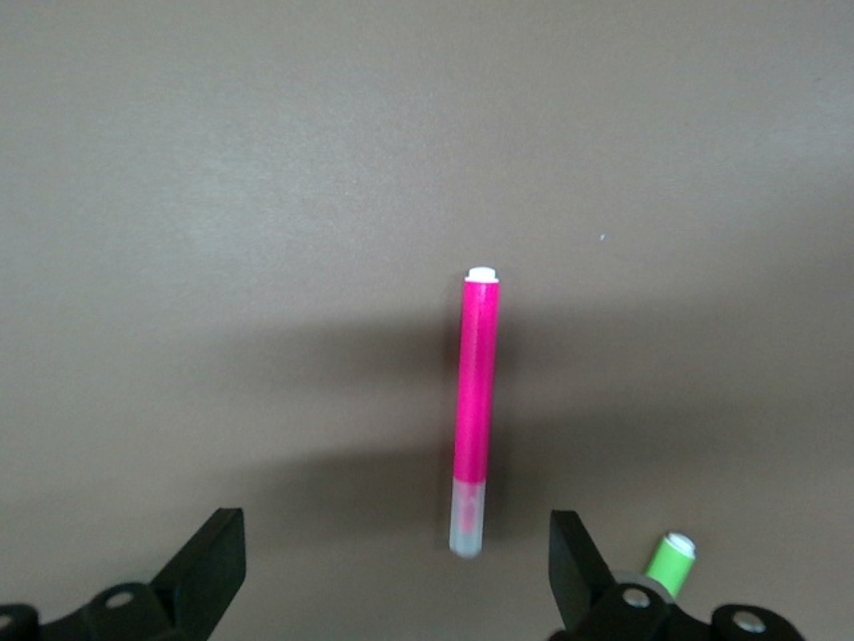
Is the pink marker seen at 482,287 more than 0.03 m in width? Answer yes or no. no
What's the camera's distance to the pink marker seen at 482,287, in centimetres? 22.2 cm.
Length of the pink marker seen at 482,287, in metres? Roughly 0.138 m at its longest.
